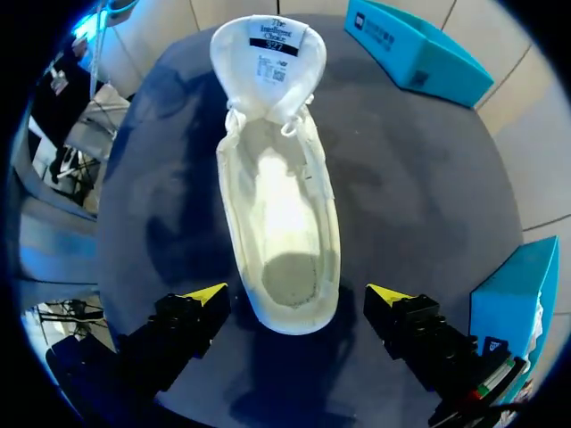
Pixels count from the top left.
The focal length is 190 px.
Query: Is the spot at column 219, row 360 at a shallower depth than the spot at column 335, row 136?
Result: Yes.
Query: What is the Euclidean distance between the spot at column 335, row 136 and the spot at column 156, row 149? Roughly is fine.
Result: Roughly 11 inches.
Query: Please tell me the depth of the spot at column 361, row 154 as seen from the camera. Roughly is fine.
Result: Roughly 9 inches from the viewpoint.
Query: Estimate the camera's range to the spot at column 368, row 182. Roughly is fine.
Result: About 9 inches from the camera.
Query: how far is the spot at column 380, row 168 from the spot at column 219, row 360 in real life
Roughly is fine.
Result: I'd say 13 inches.
